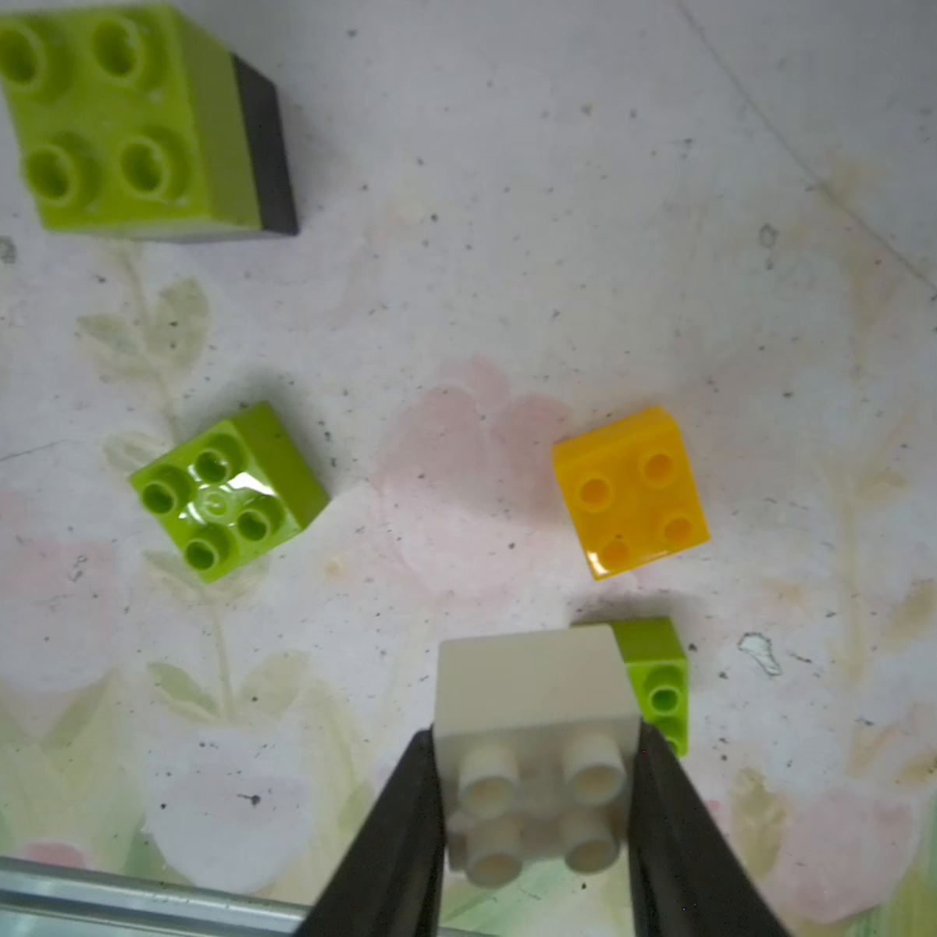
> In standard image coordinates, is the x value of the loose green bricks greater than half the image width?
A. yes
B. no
A
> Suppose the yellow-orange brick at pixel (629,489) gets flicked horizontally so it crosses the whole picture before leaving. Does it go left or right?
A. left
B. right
A
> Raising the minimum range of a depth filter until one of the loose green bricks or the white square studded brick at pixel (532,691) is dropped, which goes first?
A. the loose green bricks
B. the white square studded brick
B
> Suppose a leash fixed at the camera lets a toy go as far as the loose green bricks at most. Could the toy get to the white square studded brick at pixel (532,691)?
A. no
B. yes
B
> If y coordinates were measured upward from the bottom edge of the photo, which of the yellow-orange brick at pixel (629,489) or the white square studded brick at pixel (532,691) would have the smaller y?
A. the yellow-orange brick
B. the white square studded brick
B
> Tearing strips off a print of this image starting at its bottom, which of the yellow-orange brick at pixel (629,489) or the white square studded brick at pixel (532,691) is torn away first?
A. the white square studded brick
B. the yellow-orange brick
A
